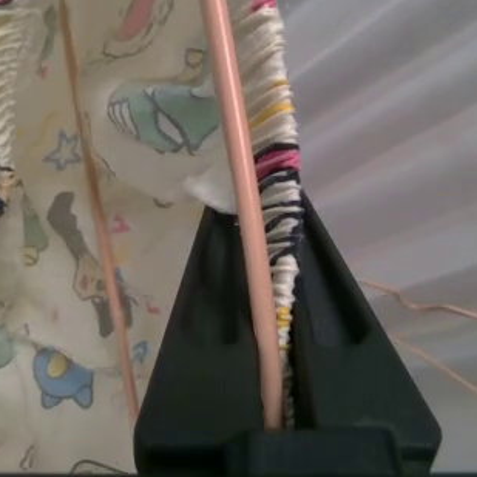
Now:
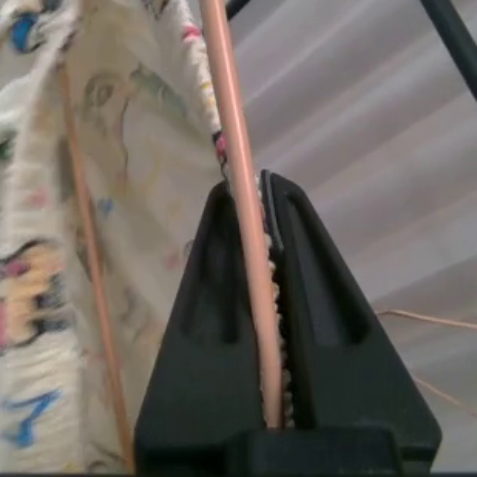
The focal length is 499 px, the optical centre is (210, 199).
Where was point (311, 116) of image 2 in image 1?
[360, 91]
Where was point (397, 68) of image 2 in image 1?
[460, 44]
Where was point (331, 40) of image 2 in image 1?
[389, 11]
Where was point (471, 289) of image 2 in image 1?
out of view
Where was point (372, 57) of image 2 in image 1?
[434, 31]
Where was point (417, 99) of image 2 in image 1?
out of view
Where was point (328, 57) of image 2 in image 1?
[384, 29]
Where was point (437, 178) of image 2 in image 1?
out of view
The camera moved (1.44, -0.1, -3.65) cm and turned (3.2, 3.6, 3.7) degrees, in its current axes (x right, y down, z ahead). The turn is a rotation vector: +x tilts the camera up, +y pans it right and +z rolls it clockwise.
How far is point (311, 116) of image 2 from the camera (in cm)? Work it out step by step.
In image 1: (360, 91)
Lens distortion: small
With the camera's turn undone = (360, 91) rotated by (-3.2, -3.6, -3.7) degrees = (319, 113)
Disparity in x = 319 - 311 = 8 px, too small to triangulate
Depth ≈ 125.8 cm
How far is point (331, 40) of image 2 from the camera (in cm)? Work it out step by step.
In image 1: (389, 11)
Lens distortion: small
With the camera's turn undone = (389, 11) rotated by (-3.2, -3.6, -3.7) degrees = (340, 36)
Disparity in x = 340 - 331 = 9 px, too small to triangulate
Depth ≈ 121.1 cm
